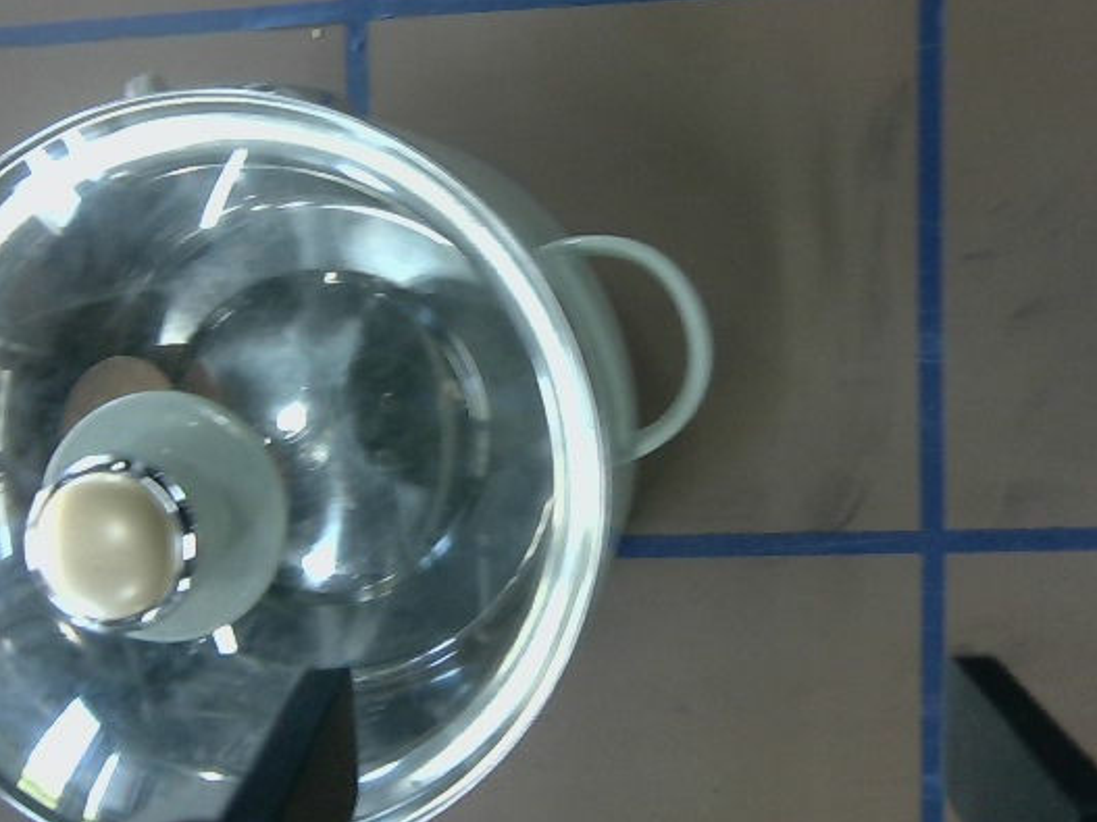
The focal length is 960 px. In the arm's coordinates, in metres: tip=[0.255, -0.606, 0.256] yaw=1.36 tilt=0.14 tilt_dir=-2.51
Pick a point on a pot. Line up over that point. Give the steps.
Pot: at (265, 388)
Going straight down, the gripper lands at: (663, 465)
Offset right in the picture ≈ -0.144 m
Offset up in the picture ≈ 0.039 m
Picture right, in the arm's axes = (cos(yaw), sin(yaw)) = (cos(1.36), sin(1.36)) = (0.209, 0.978)
Picture up, in the arm's axes = (-sin(yaw), cos(yaw)) = (-0.978, 0.209)
Move = offset right × picture right + offset up × picture up = -0.144 × (0.209, 0.978) + 0.039 × (-0.978, 0.209) = (-0.068, -0.133) m
Target = tip + move = (0.255, -0.606) + (-0.068, -0.133) = (0.187, -0.739) m
Length of the move = √((-0.068)² + (-0.133)²) = 0.149 m
Already lined up (within 0.02 m)? 0.149 ≥ 0.02, so no
